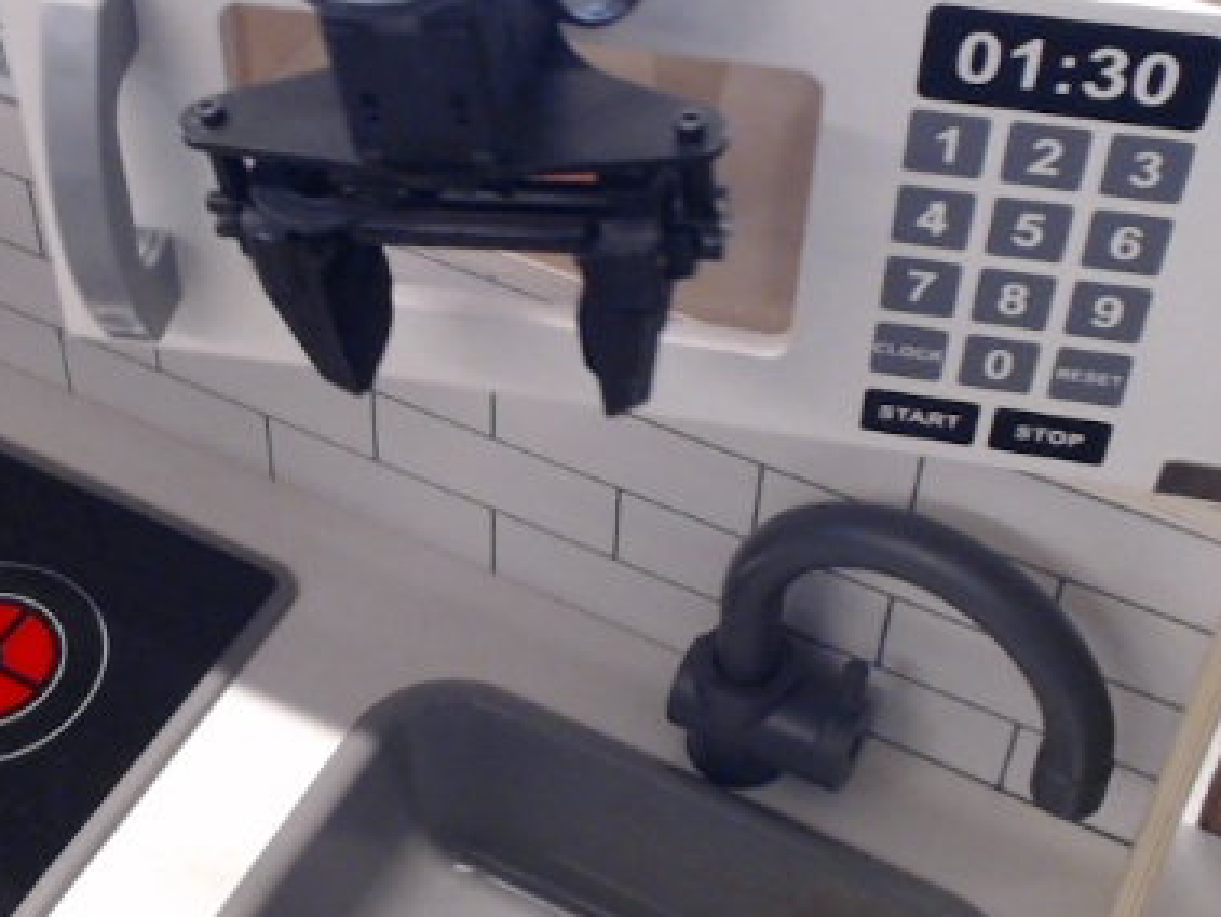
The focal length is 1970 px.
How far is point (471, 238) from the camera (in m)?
0.38
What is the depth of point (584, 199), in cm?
36.8
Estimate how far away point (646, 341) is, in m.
0.37
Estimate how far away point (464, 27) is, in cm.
32.6
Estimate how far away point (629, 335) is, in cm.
37.2
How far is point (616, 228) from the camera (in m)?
0.36
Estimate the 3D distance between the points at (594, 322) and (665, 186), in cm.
3.0
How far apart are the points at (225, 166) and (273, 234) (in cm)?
1.8
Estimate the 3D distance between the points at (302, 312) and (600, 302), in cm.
6.3
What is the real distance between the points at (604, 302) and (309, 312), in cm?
6.2
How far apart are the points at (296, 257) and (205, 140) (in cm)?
2.8
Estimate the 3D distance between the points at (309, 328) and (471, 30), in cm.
8.9
